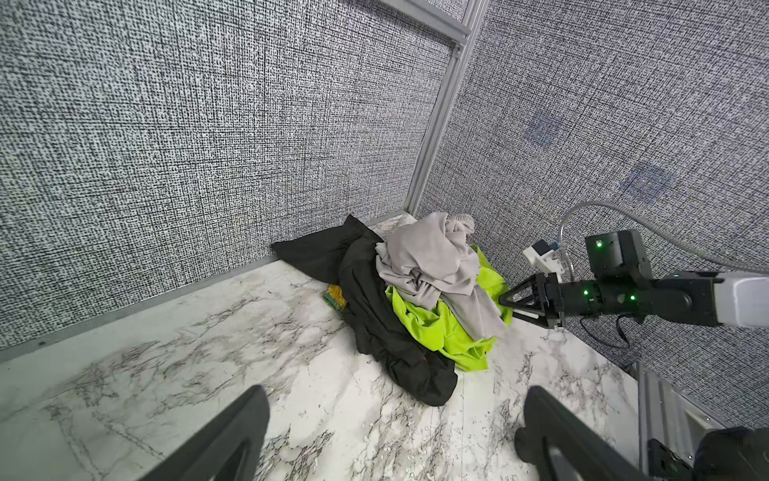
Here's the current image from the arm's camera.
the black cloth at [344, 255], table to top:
3.3 inches
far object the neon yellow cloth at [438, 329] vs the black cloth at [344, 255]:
the black cloth
